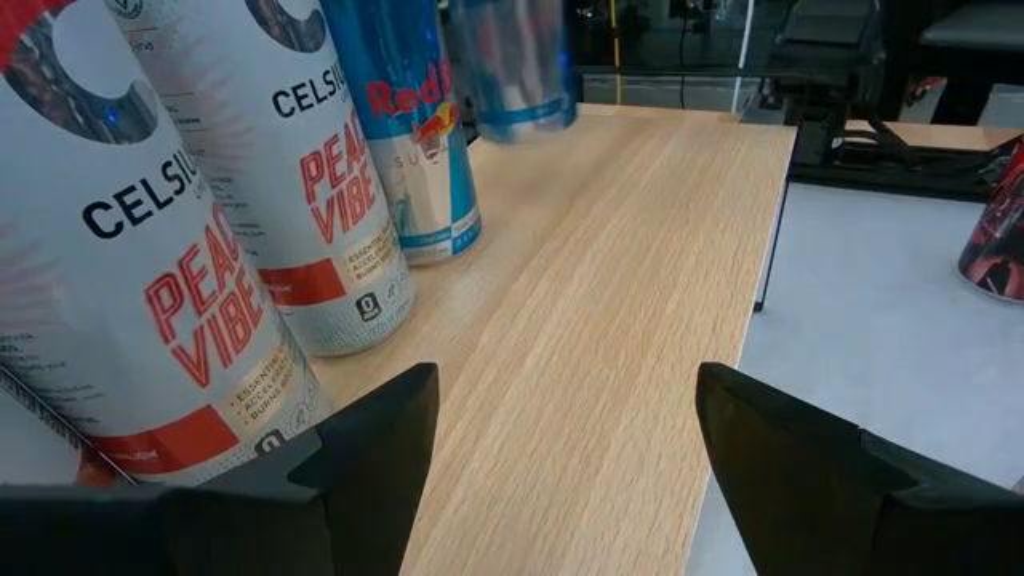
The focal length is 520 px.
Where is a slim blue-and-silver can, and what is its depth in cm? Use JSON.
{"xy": [509, 29], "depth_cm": 22.4}
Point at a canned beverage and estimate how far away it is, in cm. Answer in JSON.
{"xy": [236, 56], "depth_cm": 13.2}
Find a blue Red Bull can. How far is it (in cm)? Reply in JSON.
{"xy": [386, 32], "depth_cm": 17.8}
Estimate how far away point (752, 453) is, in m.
0.08
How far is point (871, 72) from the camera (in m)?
0.46
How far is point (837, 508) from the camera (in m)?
0.07
